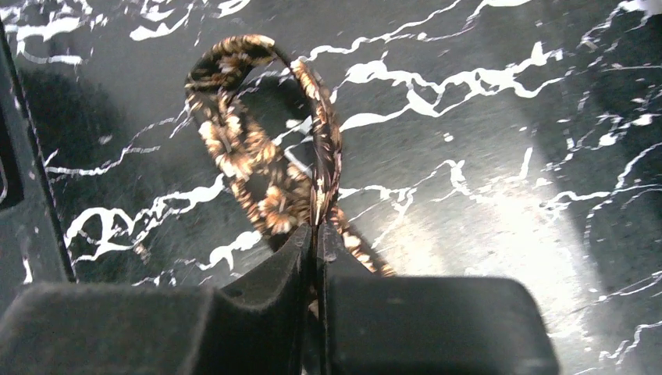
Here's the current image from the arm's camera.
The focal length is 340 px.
Between point (488, 150) and point (274, 310), the lens is nearest to point (274, 310).
From the lens, point (275, 23) is about 8 inches away.
The camera sees point (122, 262) at a depth of 7 inches.
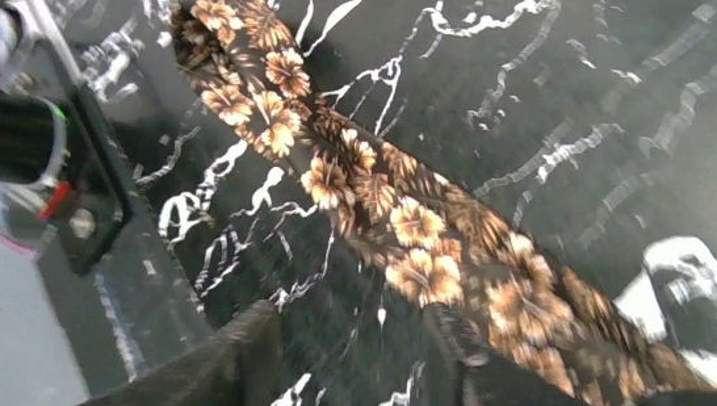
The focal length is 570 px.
Between point (221, 235) and point (560, 314), the lens is nearest to point (560, 314).
From the lens, point (125, 308) is about 15 inches away.
The camera sees point (212, 135) at a depth of 13 inches.
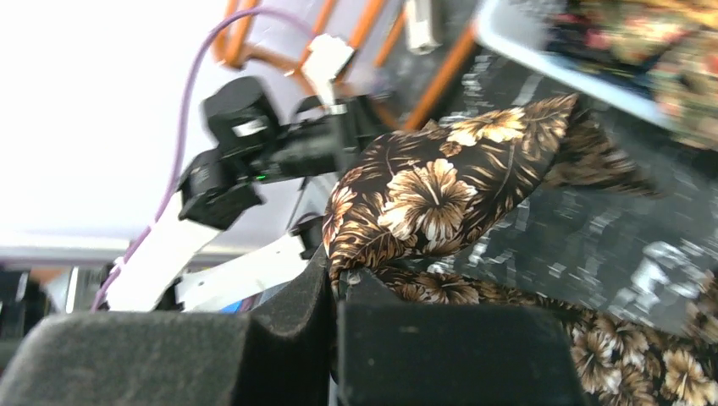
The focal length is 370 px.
Between point (662, 322) and point (406, 125), the lens is nearest to point (662, 322).
From the lens, point (280, 207) is about 35 inches away.
The camera sees point (128, 41) at a depth of 22 inches.
